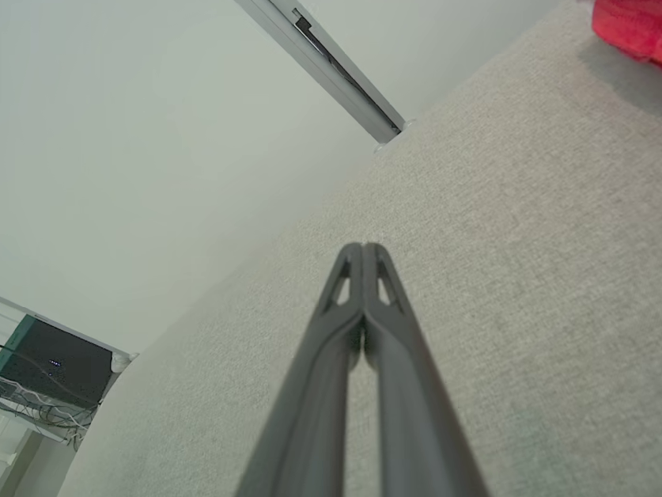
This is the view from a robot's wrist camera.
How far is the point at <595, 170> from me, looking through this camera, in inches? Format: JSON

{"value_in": 7.2}

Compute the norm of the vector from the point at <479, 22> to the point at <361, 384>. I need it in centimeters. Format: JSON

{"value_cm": 58.4}

